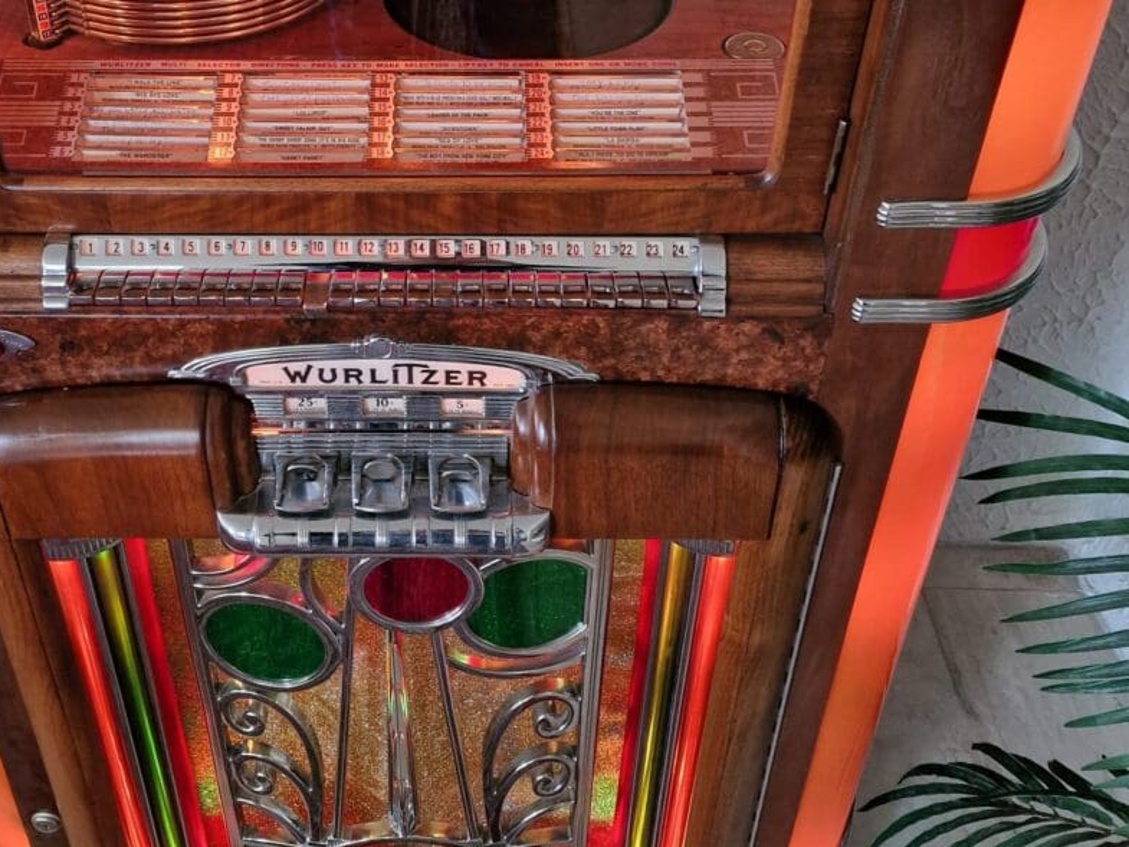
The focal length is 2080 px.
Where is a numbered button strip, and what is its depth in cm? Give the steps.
Position in the image: (387, 272)
Edges: (42, 272), (721, 272)
Span in the image = 721 − 42 = 679 px
Physical span ≈ 44.9 cm
Depth = focal length × physical span ÷ span in the image = 2080 × 44.9 ÷ 679 = 137.5 cm
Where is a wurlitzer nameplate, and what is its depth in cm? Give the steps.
Position in the image: (384, 449)
Edges: (177, 373), (591, 380)
Span in the image = √((591 − 177)² + (380 − 373)²) = 414 px
Physical span ≈ 28.5 cm
Depth = focal length × physical span ÷ span in the image = 2080 × 28.5 ÷ 414 = 143.2 cm
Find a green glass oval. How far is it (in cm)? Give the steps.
Position in the image: (265, 643)
Edges: (206, 621), (324, 663)
Span in the image = √((324 − 206)² + (663 − 621)²) = 125 px
Physical span ≈ 9.6 cm
Depth = focal length × physical span ÷ span in the image = 2080 × 9.6 ÷ 125 = 159.7 cm
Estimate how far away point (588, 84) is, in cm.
142.4
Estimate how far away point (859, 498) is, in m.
1.474
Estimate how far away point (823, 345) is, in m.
1.395
